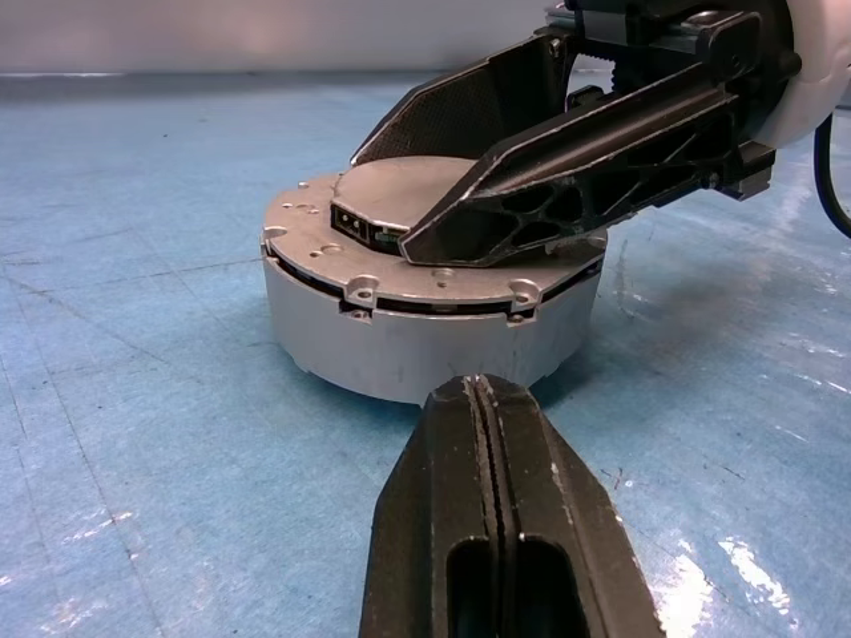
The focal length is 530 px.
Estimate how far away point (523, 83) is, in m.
0.155
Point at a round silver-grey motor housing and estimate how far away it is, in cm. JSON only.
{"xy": [382, 326], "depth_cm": 11.7}
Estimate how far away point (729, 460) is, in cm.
13.8
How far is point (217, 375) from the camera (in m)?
0.147
